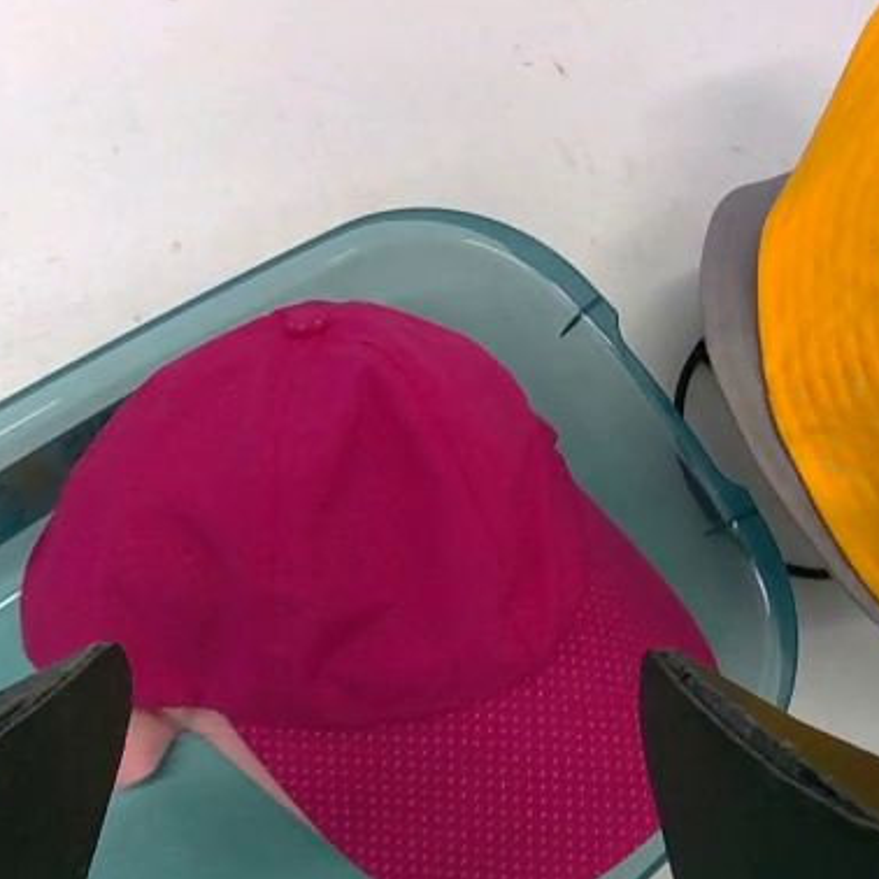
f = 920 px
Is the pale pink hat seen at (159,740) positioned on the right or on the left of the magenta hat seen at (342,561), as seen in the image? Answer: left
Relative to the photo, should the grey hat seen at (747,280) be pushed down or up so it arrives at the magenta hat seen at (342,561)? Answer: down
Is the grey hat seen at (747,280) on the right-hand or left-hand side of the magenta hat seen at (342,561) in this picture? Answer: right
